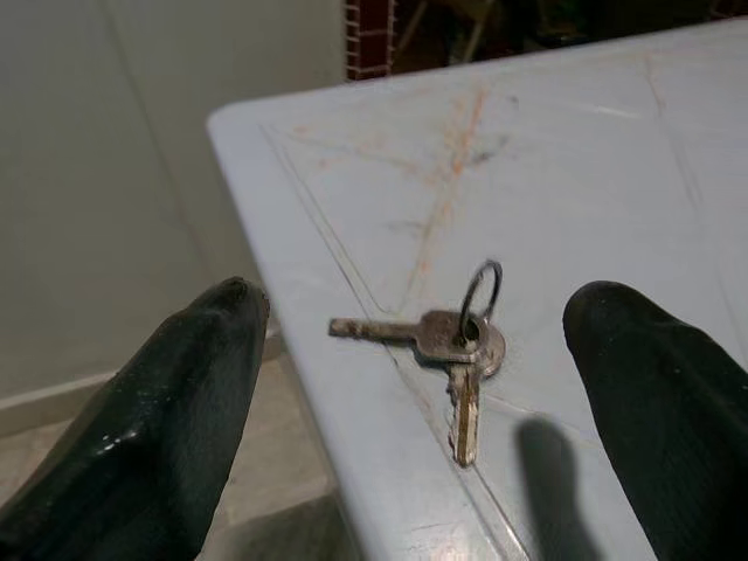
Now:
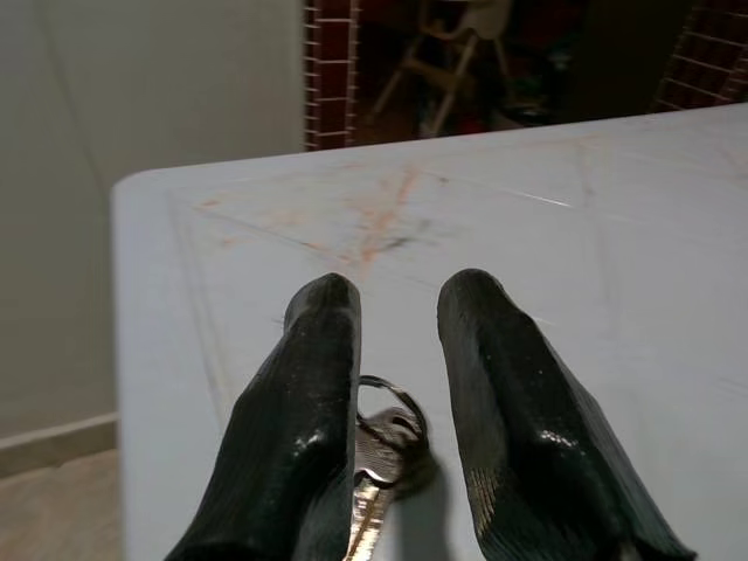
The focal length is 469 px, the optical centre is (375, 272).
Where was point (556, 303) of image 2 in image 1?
[640, 204]
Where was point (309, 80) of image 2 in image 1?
[349, 13]
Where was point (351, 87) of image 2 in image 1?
[391, 18]
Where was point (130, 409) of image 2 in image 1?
[283, 299]
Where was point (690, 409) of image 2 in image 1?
out of view
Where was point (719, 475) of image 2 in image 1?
out of view
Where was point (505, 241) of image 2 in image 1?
[582, 152]
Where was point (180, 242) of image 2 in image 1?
[283, 165]
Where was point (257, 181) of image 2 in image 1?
[337, 109]
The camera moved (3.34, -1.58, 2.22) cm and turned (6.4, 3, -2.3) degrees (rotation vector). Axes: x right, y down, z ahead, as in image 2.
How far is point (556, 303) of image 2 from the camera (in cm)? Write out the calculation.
In image 1: (640, 204)
Lens distortion: small
Corrected for the turn = (640, 204) rotated by (-6.4, -3, 2.3) degrees = (608, 268)
Parallax in x = 608 - 556 = 52 px
Pixels from centre = 608 - 375 = 233 px
Depth = (focal length · move right - pixels from centre · move ahead) / parallax = (469 · 3.34 - 233 · 2.22) / 52 = (1566.46 - 517.26) / 52 = 1049.2 / 52 = 20.2 cm
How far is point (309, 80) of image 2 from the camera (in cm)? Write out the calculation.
In image 1: (349, 13)
Lens distortion: small
Corrected for the turn = (349, 13) rotated by (-6.4, -3, 2.3) degrees = (335, 76)
Parallax in x = 335 - 309 = 26 px
Pixels from centre = 335 - 375 = -40 px
Depth = (focal length · move right - pixels from centre · move ahead) / parallax = (469 · 3.34 - (-40) · 2.22) / 26 = (1566.46 - (-88.8)) / 26 = 1655.26 / 26 = 63.7 cm
